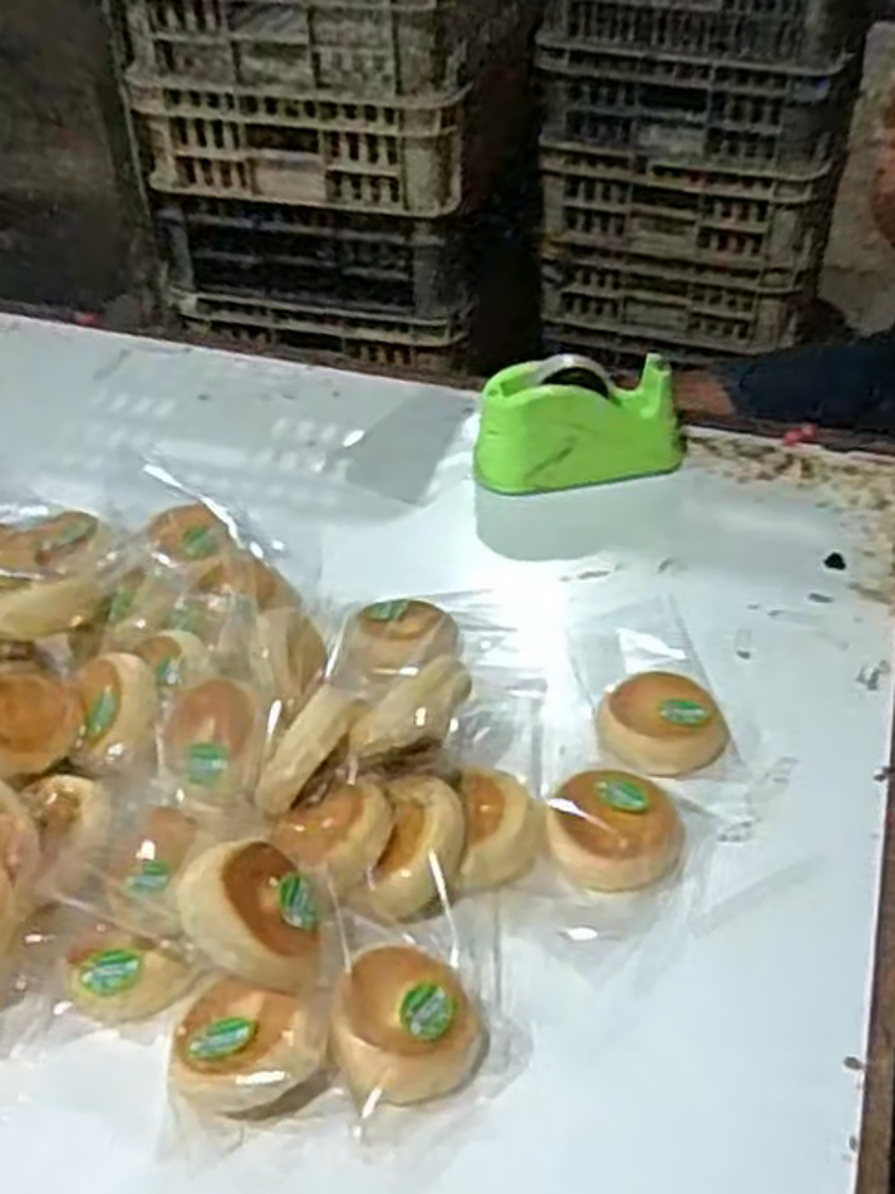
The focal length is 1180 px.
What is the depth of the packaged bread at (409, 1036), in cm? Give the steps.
Endpoints: (409, 945), (409, 1106)
True size: about 9.5 cm
Apparent size = 1106 - 945 = 161 px
Depth = focal length * true size / apparent size = 1180 * 9.5 / 161 = 69.6 cm
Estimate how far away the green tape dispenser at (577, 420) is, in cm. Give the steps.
Endpoints: (472, 453), (679, 420)
True size: about 20.5 cm
Apparent size = sqrt((679 - 472)^2 + (453 - 420)^2) = 210 px
Depth = focal length * true size / apparent size = 1180 * 20.5 / 210 = 115.2 cm
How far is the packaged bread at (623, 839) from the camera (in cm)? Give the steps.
Endpoints: (545, 831), (683, 831)
True size: about 9.4 cm
Apparent size = 683 - 545 = 138 px
Depth = focal length * true size / apparent size = 1180 * 9.4 / 138 = 80.4 cm
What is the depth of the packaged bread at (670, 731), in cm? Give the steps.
Endpoints: (595, 724), (726, 725)
True size: about 9.9 cm
Apparent size = sqrt((726 - 595)^2 + (725 - 724)^2) = 131 px
Depth = focal length * true size / apparent size = 1180 * 9.9 / 131 = 89.2 cm
